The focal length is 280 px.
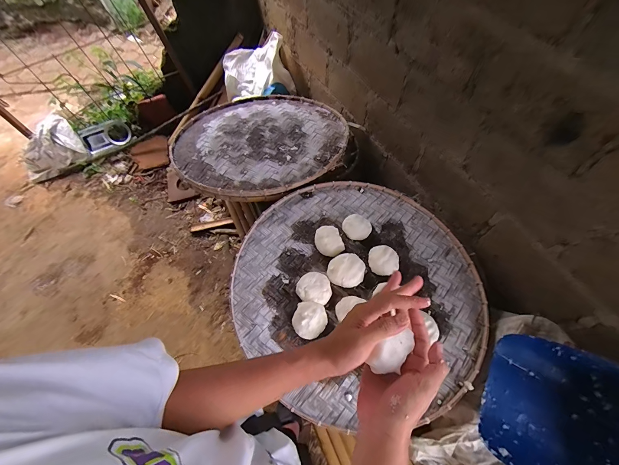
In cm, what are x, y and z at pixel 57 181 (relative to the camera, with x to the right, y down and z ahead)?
(-148.9, -29.9, 165.9)

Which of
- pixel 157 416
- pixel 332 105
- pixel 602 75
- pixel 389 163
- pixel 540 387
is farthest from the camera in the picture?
pixel 332 105

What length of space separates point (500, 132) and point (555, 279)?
395 millimetres

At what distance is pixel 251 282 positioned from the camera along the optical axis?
2.615ft

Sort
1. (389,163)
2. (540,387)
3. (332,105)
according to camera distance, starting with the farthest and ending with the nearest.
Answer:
(332,105), (389,163), (540,387)

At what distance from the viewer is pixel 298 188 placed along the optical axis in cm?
95.3

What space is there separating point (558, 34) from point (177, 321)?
157.3 cm

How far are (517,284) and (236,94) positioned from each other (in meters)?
1.601

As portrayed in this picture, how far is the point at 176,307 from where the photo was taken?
1369mm

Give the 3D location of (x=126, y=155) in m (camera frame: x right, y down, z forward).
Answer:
(-1.175, -0.491, 1.799)

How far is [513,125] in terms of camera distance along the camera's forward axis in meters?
0.652

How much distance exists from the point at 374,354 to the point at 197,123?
1215mm

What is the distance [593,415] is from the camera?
649 millimetres

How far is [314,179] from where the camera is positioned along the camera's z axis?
0.974 m

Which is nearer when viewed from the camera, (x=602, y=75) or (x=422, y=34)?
(x=602, y=75)

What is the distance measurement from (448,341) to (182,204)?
1531 mm

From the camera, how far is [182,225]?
5.337 ft

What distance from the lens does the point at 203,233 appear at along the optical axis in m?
1.606

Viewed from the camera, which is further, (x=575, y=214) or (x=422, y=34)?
(x=422, y=34)

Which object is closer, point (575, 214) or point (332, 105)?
point (575, 214)

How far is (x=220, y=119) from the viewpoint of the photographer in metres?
1.219

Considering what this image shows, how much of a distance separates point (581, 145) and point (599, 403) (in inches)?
23.40

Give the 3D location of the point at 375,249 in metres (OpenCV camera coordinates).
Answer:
(0.197, 0.050, 0.837)
